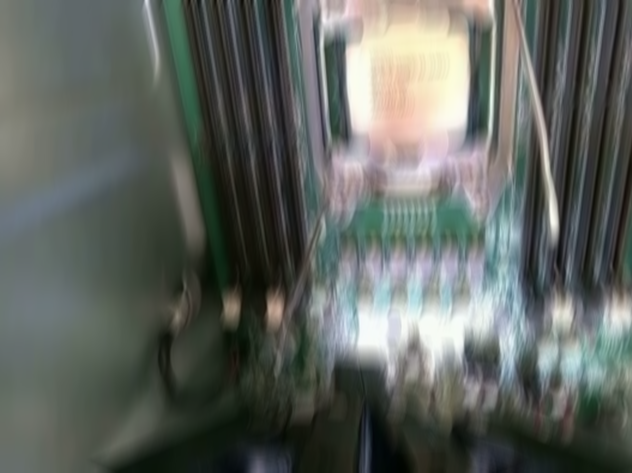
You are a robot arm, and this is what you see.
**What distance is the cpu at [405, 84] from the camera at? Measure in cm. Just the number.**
16.6

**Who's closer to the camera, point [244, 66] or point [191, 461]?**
point [191, 461]

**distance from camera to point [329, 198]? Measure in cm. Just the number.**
19.2

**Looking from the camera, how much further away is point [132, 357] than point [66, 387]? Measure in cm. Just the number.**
3.2

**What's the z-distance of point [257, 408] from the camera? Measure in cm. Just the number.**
10.7

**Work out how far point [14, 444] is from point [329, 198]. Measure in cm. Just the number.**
12.9

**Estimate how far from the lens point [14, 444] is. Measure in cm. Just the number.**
11.8

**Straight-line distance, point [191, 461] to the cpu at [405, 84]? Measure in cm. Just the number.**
13.5

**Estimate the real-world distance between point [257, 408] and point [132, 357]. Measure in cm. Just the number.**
8.1

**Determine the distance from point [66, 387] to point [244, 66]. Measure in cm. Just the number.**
12.6

